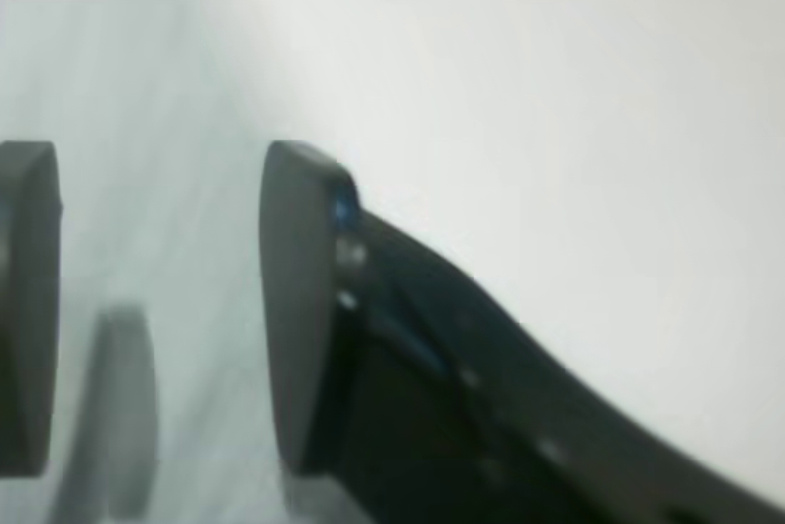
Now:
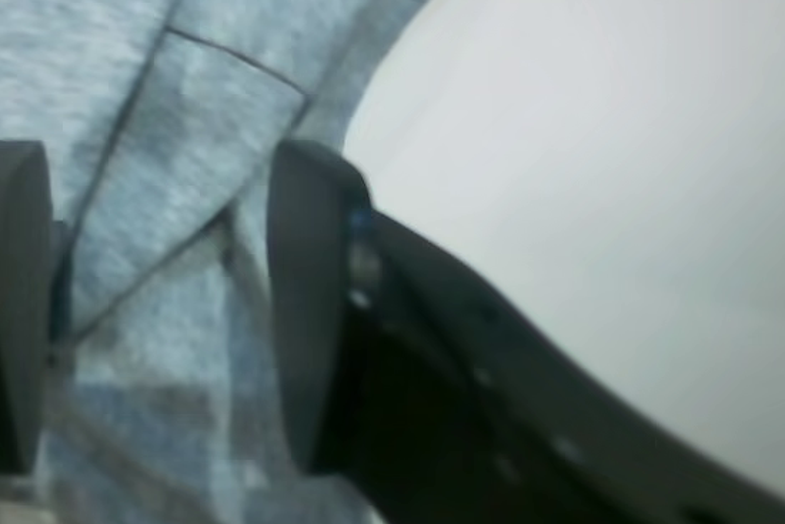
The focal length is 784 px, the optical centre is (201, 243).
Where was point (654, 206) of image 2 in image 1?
out of view
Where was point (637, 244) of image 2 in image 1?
out of view
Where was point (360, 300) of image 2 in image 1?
on the gripper
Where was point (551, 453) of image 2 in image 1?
on the gripper
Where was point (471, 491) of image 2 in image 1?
on the gripper
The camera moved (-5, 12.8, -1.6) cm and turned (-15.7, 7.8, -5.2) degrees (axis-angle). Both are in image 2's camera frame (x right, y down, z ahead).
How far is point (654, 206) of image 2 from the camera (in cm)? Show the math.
Match in image 1: out of view, so can't triangulate
Depth ≈ 20.6 cm
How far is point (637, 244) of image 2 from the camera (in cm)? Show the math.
Match in image 1: out of view, so can't triangulate
Depth ≈ 20.6 cm
